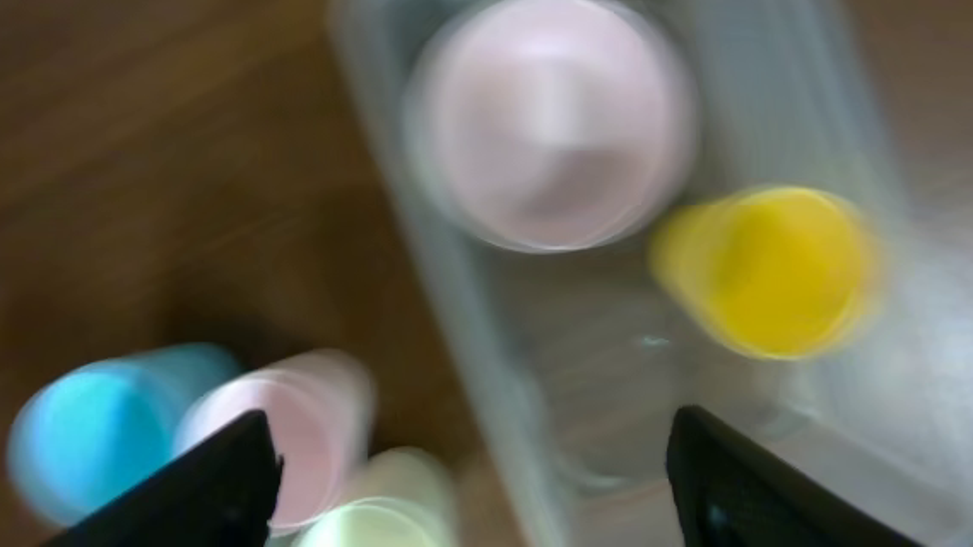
Input: If the yellow cup at pixel x=763, y=258 stays perfectly still, does the gripper have to move to the right to line up with it?
Output: yes
Input: Horizontally in the photo, is the path from the blue cup at pixel x=94, y=426 to the yellow cup at pixel x=763, y=258 to the right or to the left?
Output: right
Input: In the frame, is the pink cup at pixel x=312, y=390 right or left of the jaws?
Output: left
